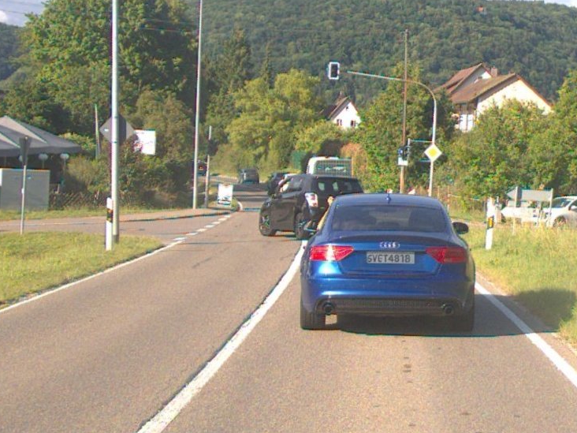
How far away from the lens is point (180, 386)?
31.9 feet

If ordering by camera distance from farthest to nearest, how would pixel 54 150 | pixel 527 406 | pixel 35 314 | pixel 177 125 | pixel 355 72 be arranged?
pixel 177 125 > pixel 54 150 > pixel 355 72 > pixel 35 314 > pixel 527 406

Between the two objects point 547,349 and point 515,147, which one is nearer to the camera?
point 547,349

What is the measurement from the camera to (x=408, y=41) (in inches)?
3045

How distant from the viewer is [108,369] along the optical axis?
1054 centimetres

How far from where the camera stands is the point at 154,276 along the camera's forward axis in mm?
20317

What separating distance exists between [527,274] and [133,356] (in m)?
9.42

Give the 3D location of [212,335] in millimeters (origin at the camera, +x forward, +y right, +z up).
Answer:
(12820, -737, -1121)

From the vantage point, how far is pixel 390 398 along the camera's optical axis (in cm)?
908

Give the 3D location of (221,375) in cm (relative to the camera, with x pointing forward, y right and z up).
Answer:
(1017, -51, -118)

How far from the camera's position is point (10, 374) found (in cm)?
1038

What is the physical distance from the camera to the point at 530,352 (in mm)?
11475

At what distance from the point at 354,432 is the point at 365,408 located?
74 centimetres

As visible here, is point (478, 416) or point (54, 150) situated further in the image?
point (54, 150)

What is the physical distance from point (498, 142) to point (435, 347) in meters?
43.5

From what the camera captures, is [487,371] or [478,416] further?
[487,371]

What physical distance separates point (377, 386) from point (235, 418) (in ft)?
5.52

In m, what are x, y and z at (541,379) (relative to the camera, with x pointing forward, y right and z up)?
(9.97, 2.00, -1.24)

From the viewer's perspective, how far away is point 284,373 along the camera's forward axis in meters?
10.3

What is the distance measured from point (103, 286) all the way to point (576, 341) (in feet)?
27.0

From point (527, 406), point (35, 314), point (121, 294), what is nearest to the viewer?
point (527, 406)

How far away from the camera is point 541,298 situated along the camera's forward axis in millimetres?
15952

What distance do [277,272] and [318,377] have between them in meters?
11.3
